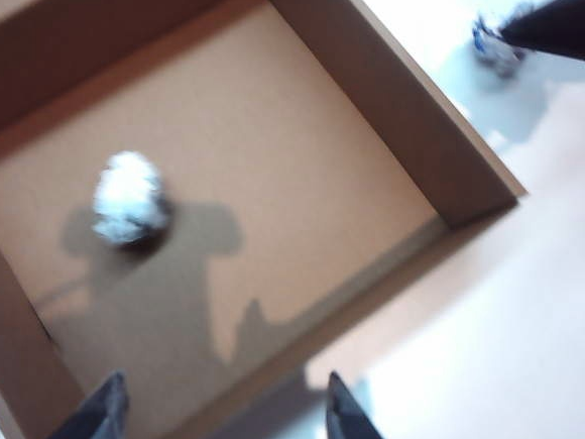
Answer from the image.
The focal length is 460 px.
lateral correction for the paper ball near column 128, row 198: 6 cm to the left.
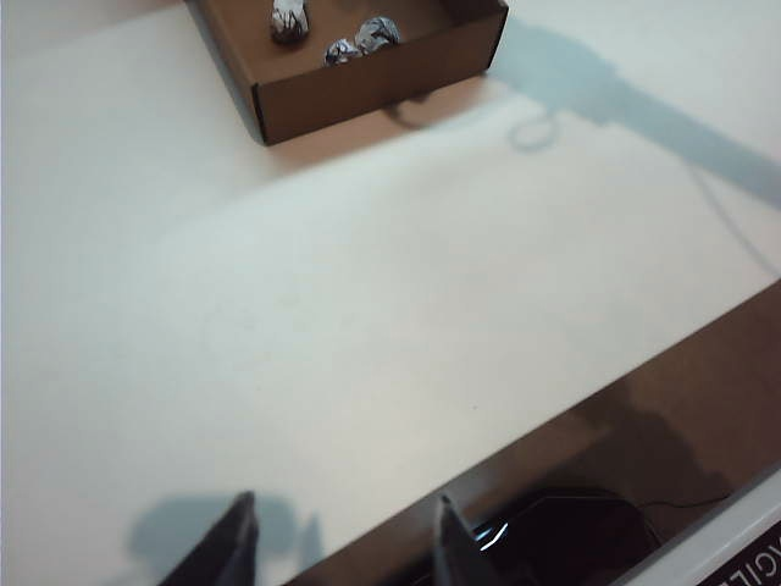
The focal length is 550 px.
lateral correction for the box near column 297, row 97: 7 cm to the left.
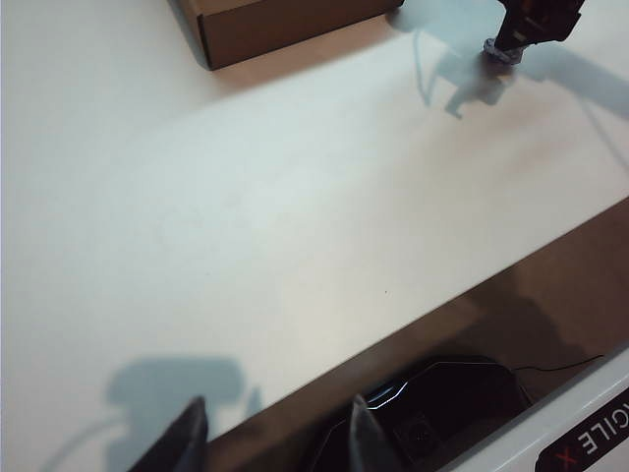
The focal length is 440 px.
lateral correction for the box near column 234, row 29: 7 cm to the left.
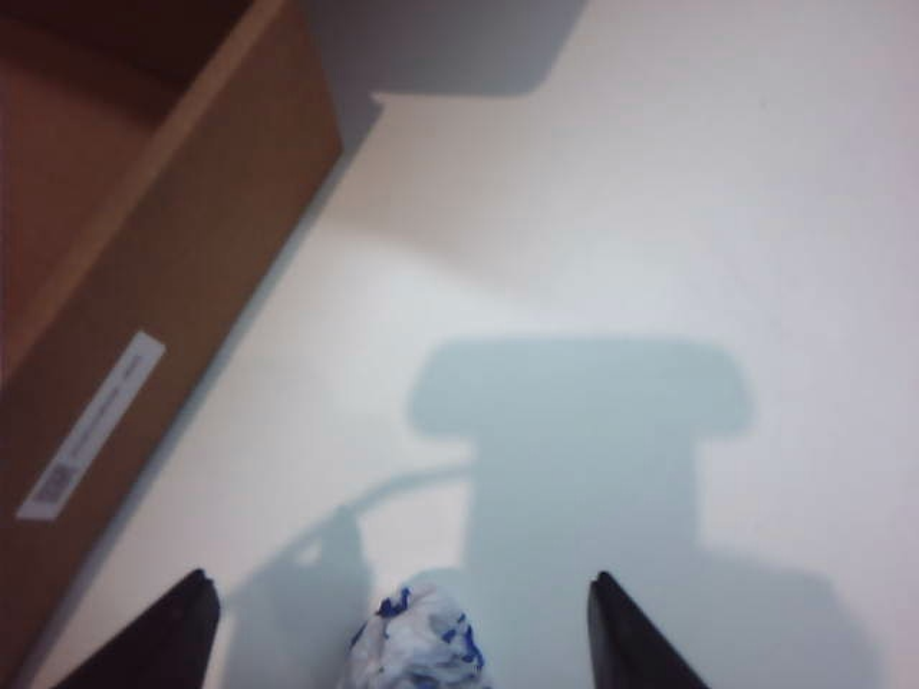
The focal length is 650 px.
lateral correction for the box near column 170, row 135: 5 cm to the left.
